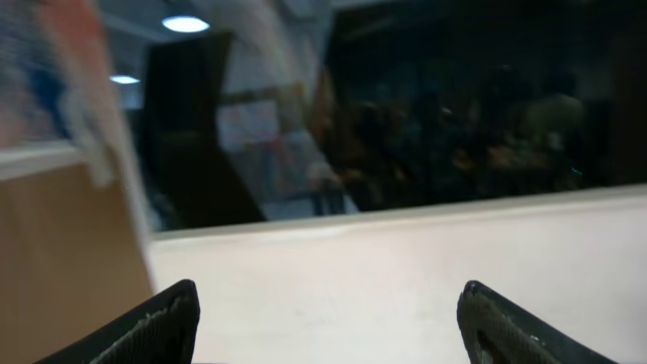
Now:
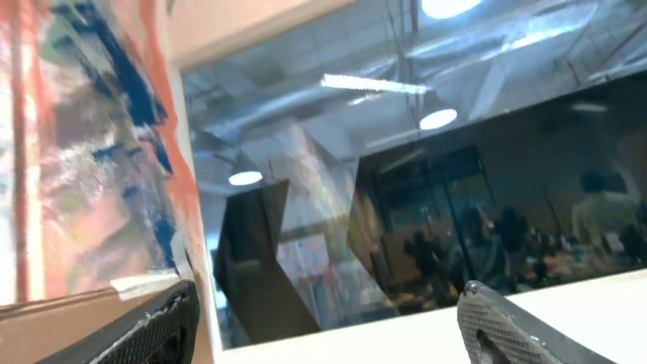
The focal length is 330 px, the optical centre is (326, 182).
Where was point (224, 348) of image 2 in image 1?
[154, 230]
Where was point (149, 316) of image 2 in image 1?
on the gripper
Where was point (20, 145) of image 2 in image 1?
out of view
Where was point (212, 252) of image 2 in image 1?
[130, 119]
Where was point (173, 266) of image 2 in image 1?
[66, 137]
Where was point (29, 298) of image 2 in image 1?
out of view
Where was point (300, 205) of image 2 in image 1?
[250, 66]
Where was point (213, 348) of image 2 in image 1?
[139, 229]
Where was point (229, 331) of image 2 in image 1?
[157, 210]
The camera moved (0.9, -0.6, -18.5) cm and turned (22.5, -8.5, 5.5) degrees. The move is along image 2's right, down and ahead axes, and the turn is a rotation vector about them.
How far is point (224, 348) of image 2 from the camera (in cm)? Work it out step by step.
Match in image 1: (154, 230)
Lens distortion: small
Without the rotation = (154, 230) rotated by (-22.5, 8.5, -5.5) degrees = (204, 386)
Shift in y = 386 − 348 = 38 px
Pixels from centre = 386 − 182 = 204 px
Depth = (focal length × move down − pixels from centre × move ahead) ÷ shift = (330 × (-0.6) − 204 × (-18.5)) ÷ 38 = (-198 − (-3774)) ÷ 38 = 3576 ÷ 38 = 94.1 cm
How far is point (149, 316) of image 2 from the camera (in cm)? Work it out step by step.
Match in image 1: it moves with the camera, so can't triangulate
Estimated depth ≈ 7.3 cm
